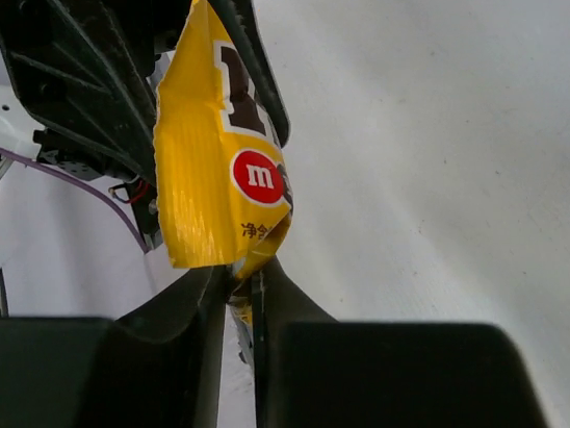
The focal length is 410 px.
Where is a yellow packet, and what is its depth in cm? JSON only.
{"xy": [222, 176], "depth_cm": 10.5}
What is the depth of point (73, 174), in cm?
47.2
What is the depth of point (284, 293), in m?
0.09
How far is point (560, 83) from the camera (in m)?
0.28
